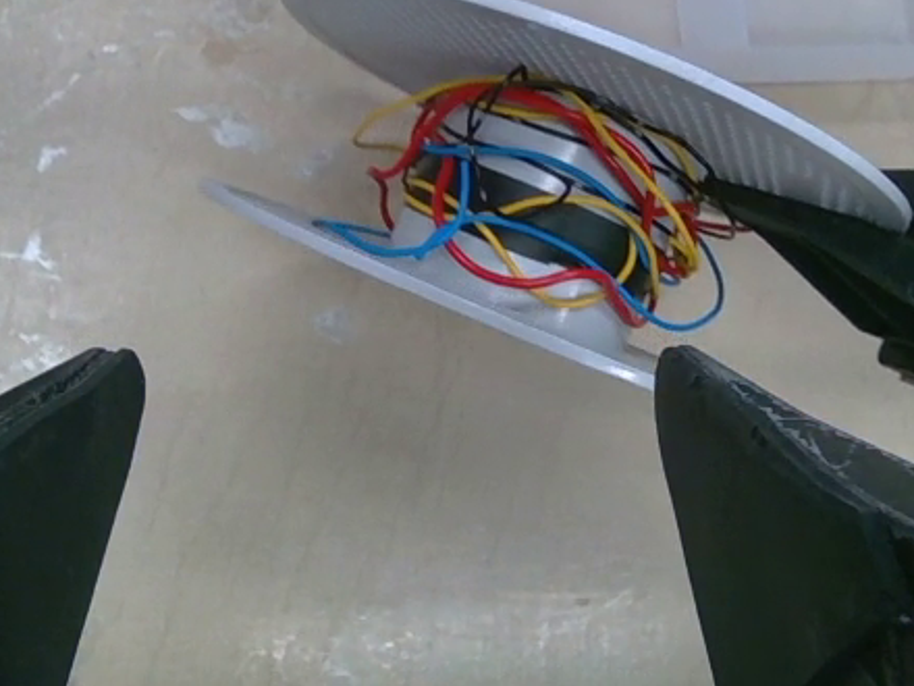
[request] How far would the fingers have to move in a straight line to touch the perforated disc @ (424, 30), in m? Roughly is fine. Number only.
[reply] 0.12
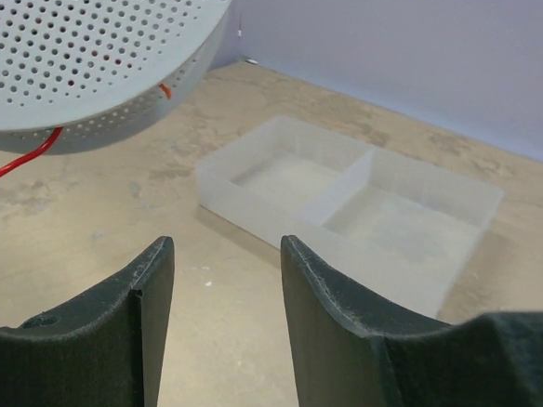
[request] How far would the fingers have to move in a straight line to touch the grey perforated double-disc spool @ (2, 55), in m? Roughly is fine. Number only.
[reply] 0.11
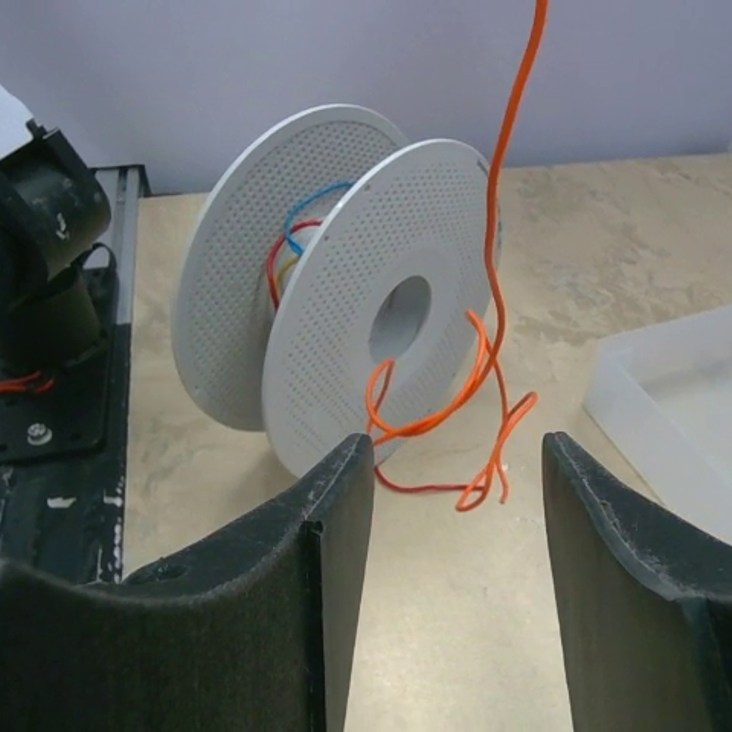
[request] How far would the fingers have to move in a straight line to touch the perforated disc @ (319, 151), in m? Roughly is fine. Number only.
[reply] 0.24
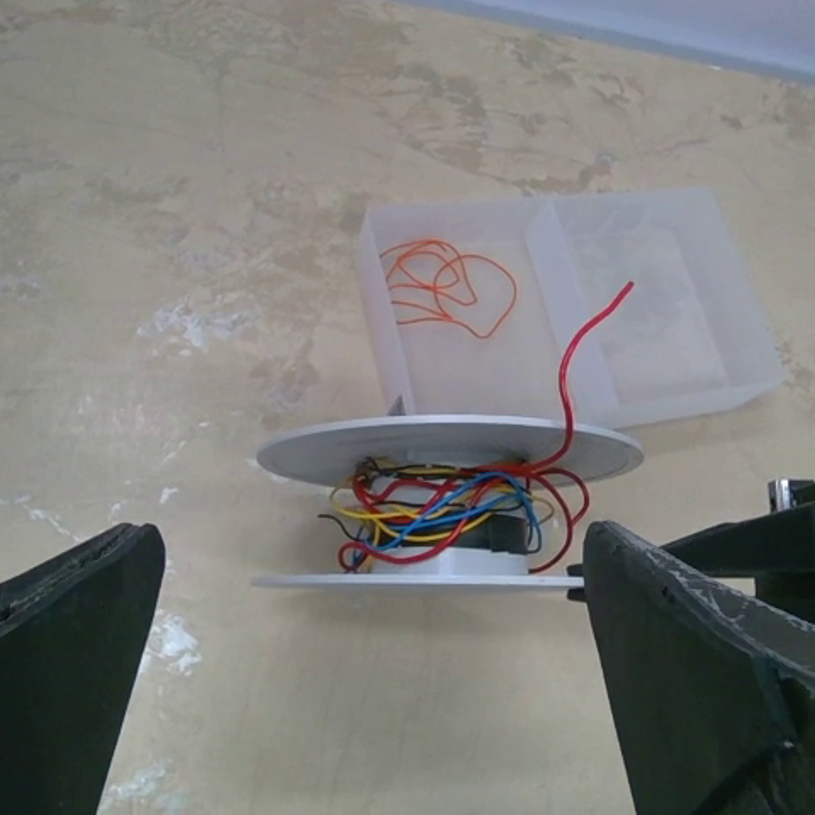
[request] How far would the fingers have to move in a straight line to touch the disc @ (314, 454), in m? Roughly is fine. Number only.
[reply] 0.20
